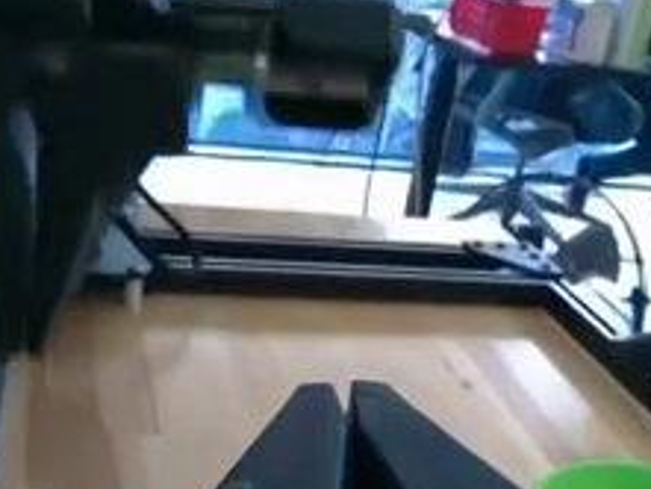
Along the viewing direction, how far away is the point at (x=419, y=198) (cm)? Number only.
278.9
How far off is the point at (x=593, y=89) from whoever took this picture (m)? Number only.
2.982
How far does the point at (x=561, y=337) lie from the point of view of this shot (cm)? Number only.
69.0
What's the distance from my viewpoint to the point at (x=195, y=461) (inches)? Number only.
18.6
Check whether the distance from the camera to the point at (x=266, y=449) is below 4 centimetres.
no
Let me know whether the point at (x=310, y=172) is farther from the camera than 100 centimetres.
yes
